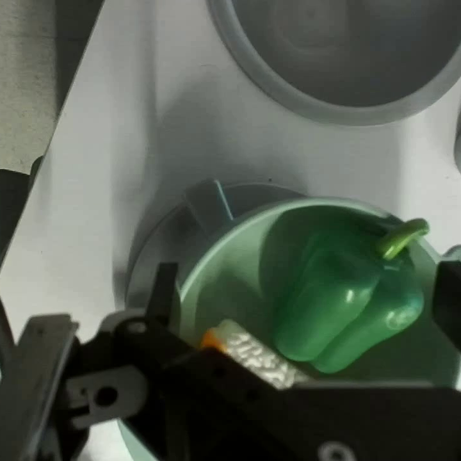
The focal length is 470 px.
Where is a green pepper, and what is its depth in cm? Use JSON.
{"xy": [350, 305], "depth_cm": 16.2}
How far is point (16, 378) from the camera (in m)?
0.095
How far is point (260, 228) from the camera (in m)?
0.179
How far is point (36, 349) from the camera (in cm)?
10.3
